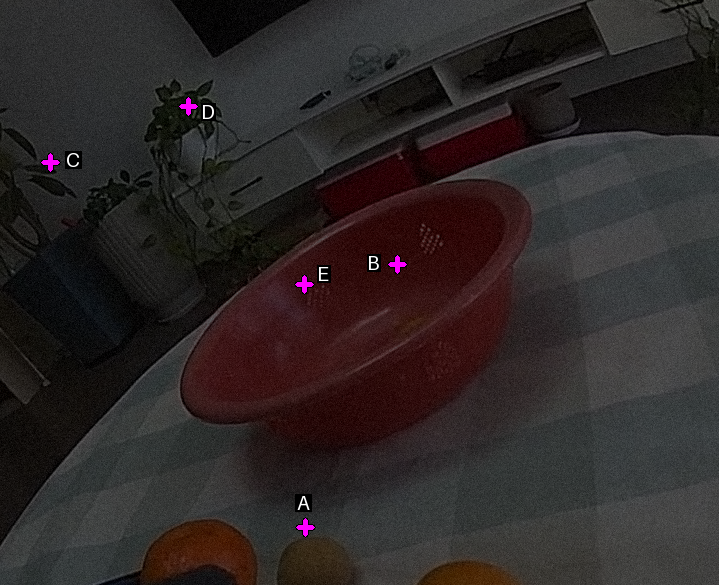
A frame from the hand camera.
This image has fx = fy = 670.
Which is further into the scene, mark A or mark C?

Mark C

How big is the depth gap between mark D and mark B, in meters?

1.867 m

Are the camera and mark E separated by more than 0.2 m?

Yep

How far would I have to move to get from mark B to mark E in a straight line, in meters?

0.058 m

